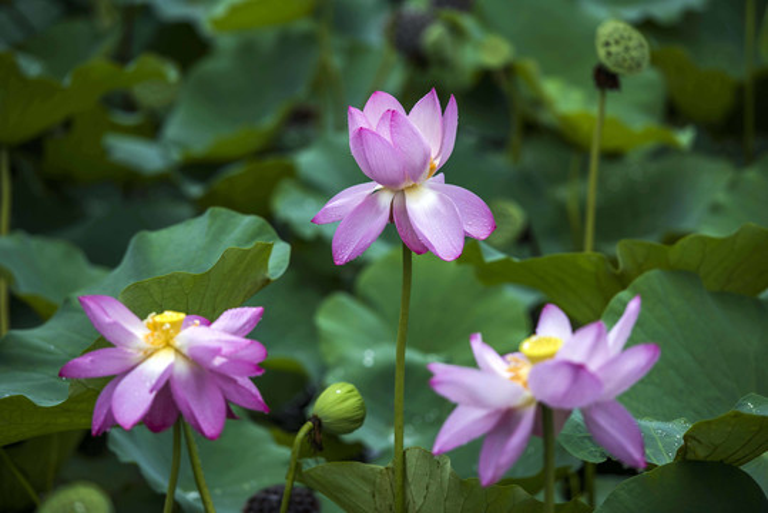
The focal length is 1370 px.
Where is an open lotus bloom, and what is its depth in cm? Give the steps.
Location: (546, 382)
Edges: (438, 433), (657, 356)
Apparent size = sqrt((657 - 438)^2 + (433 - 356)^2) = 232 px
Actual size ≈ 18.5 cm
Distance from the camera = focal length * actual size / apparent size = 1370 * 18.5 / 232 = 109.2 cm
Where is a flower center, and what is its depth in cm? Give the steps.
Location: (540, 348)
Edges: (520, 351), (562, 344)
Apparent size = sqrt((562 - 520)^2 + (351 - 344)^2) = 43 px
Actual size ≈ 3.4 cm
Distance from the camera = focal length * actual size / apparent size = 1370 * 3.4 / 43 = 108.3 cm
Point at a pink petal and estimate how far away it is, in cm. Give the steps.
Location: (475, 386)
Edges: (432, 376), (526, 399)
Apparent size = sqrt((526 - 432)^2 + (399 - 376)^2) = 97 px
Actual size ≈ 7.7 cm
Distance from the camera = focal length * actual size / apparent size = 1370 * 7.7 / 97 = 108.8 cm
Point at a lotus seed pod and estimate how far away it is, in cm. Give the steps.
Location: (621, 47)
Edges: (600, 26), (643, 69)
Apparent size = sqrt((643 - 600)^2 + (69 - 26)^2) = 61 px
Actual size ≈ 7.8 cm
Distance from the camera = focal length * actual size / apparent size = 1370 * 7.8 / 61 = 175.2 cm
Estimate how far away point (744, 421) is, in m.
1.25
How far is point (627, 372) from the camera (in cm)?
107.7
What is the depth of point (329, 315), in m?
2.16
